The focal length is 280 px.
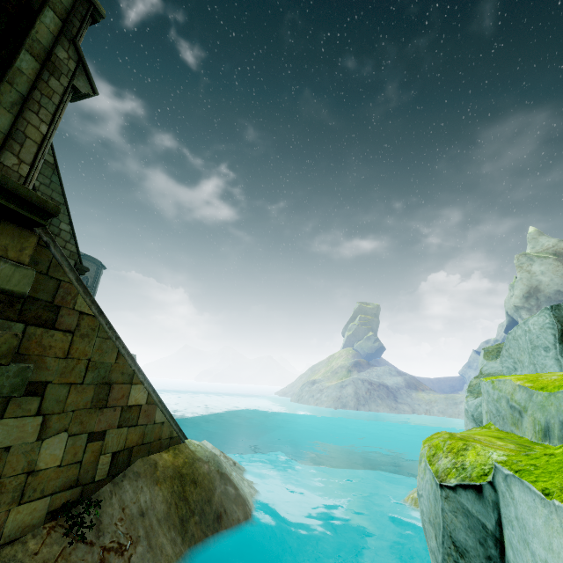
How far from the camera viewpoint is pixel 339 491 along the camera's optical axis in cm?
935

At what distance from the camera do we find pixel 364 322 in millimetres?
74625

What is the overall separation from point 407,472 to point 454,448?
29.5 meters

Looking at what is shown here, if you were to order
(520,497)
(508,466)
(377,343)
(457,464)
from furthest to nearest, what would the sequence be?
1. (377,343)
2. (457,464)
3. (508,466)
4. (520,497)

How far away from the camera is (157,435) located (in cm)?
609

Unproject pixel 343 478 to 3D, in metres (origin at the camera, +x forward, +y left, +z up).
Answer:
(10.73, -2.36, -7.50)

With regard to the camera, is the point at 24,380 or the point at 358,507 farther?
the point at 358,507

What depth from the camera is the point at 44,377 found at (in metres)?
4.04

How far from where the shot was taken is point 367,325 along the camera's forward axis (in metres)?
74.4

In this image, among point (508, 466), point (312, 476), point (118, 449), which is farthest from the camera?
point (312, 476)

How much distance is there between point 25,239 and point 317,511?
30.6ft

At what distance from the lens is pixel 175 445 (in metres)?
6.64

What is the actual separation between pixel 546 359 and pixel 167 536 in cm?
776

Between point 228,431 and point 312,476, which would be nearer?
point 312,476

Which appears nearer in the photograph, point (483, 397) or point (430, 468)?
point (430, 468)

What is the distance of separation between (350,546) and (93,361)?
7.09m

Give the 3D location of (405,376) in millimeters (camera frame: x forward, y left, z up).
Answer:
(48781, -21570, -16387)

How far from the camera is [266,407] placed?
62344 millimetres

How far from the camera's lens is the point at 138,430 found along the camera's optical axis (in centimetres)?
562

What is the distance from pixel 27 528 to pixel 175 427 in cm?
316

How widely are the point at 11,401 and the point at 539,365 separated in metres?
8.83

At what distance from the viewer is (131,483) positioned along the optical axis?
203 inches

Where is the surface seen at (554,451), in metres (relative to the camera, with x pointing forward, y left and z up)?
(1.88, -1.83, -1.14)
